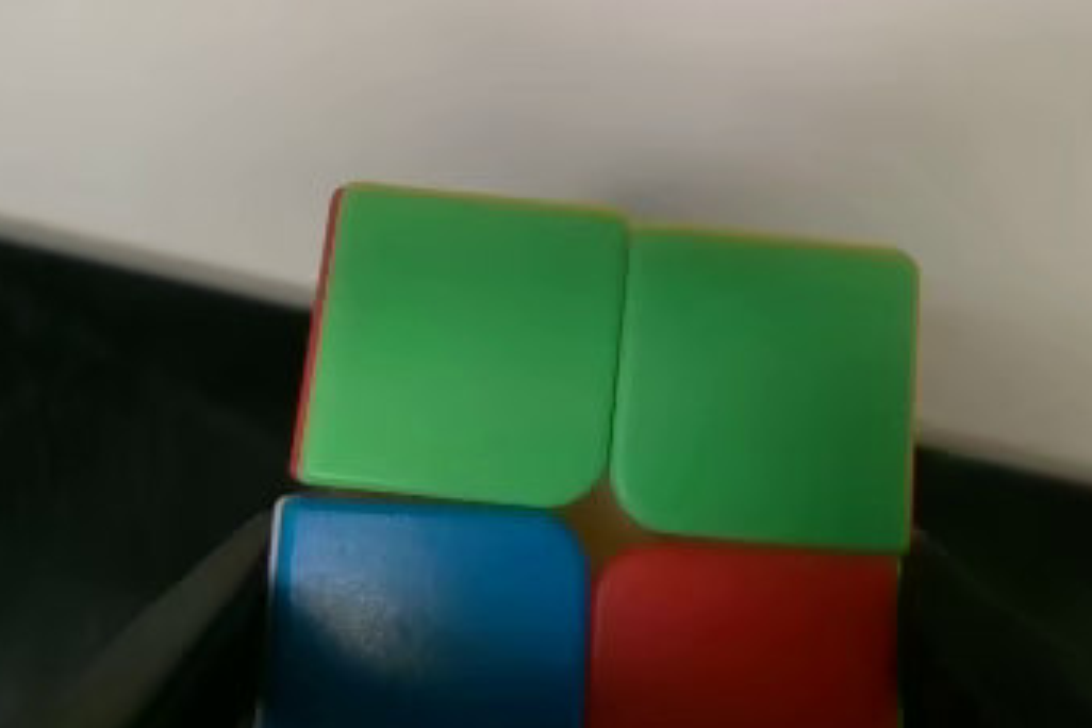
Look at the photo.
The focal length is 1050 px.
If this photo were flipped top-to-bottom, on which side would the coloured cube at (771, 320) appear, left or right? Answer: right
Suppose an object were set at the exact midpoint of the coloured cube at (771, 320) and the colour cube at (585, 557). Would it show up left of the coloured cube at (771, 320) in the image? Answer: yes
